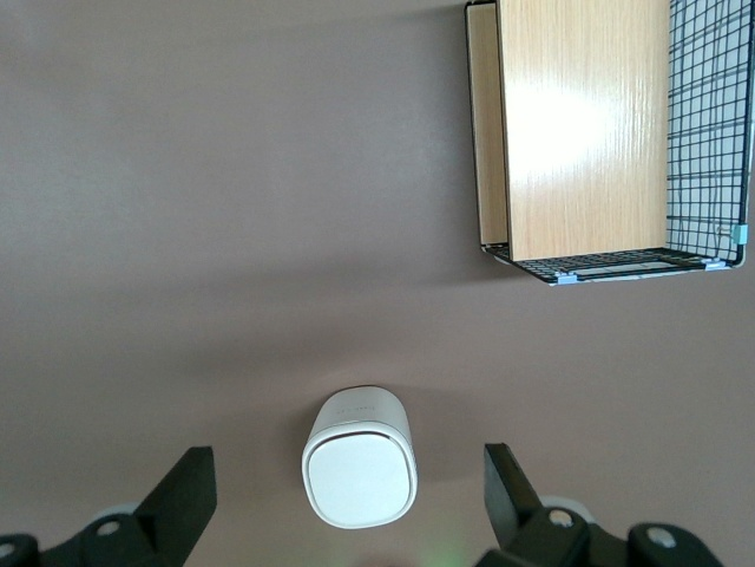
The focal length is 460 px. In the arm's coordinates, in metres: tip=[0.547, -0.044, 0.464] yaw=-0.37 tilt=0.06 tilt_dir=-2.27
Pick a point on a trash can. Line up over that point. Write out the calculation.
Trash can: at (361, 470)
Where the gripper would land: (384, 258)
Error right in the picture ≈ -0.029 m
Error up in the picture ≈ -0.233 m
Picture right, in the arm's axes = (cos(yaw), sin(yaw)) = (cos(-0.37), sin(-0.37)) = (0.932, -0.362)
Picture up, in the arm's axes = (-sin(yaw), cos(yaw)) = (0.362, 0.932)
Move = error right × picture right + error up × picture up = -0.029 × (0.932, -0.362) + (-0.233) × (0.362, 0.932) = (-0.111, -0.207) m
New position = tip + move = (0.547, -0.044) + (-0.111, -0.207) = (0.436, -0.251) m
Distance to move = √((-0.111)² + (-0.207)²) = 0.235 m
Lined up before moving (within 0.02 m)? 0.235 ≥ 0.02, so no
